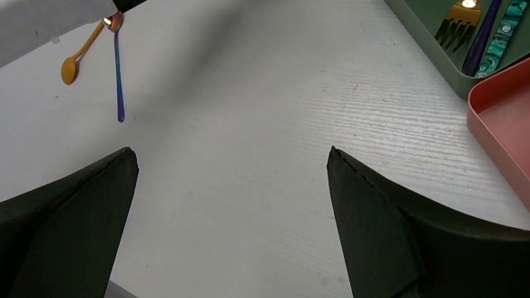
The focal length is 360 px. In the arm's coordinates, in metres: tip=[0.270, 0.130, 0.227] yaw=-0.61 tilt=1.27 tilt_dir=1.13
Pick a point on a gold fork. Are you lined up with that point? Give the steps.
Gold fork: pixel (456, 31)
Where the gripper would land, going straight down: (352, 203)
Error right in the image ≈ 0.108 m
Error up in the image ≈ 0.146 m
Image right, in the arm's axes = (cos(yaw), sin(yaw)) = (cos(-0.61), sin(-0.61)) = (0.820, -0.573)
Image up, in the arm's axes = (-sin(yaw), cos(yaw)) = (0.573, 0.820)
Move = error right · image right + error up · image up = 0.108 · (0.820, -0.573) + 0.146 · (0.573, 0.820) = (0.172, 0.058) m
New position = tip + move = (0.270, 0.130) + (0.172, 0.058) = (0.442, 0.188) m
Distance to move = √(0.172² + 0.058²) = 0.182 m
Lined up (within 0.02 m)? 0.182 ≥ 0.02, so no
